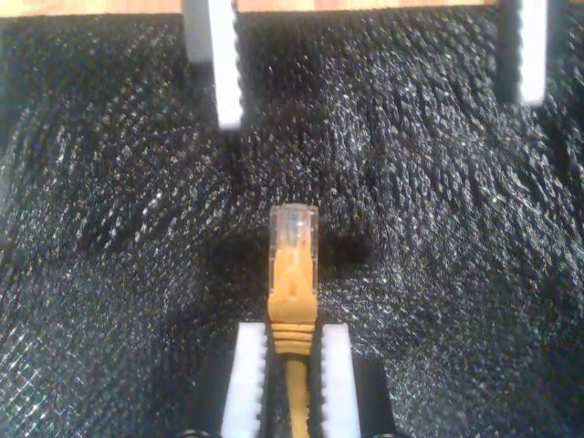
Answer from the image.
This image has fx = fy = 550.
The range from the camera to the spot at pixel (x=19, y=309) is 42.4 cm.
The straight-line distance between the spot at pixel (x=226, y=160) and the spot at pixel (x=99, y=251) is 12.1 cm.
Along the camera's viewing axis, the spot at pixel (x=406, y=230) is 43.2 cm out.
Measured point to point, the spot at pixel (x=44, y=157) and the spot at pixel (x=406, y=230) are 29.2 cm apart.
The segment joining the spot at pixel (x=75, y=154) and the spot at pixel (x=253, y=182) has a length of 14.4 cm.
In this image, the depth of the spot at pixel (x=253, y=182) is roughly 43.9 cm.
